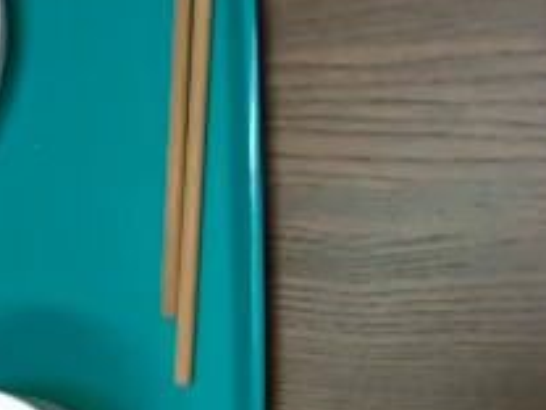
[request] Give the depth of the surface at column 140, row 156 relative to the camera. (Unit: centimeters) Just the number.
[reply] 36.2
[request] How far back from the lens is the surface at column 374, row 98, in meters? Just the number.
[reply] 0.342
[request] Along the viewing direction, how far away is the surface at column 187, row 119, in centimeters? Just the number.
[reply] 35.5
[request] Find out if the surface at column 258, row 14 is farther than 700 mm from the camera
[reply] No
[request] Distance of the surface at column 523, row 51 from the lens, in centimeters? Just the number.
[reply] 33.0
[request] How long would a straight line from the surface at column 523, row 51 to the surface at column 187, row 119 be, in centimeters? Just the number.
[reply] 12.8
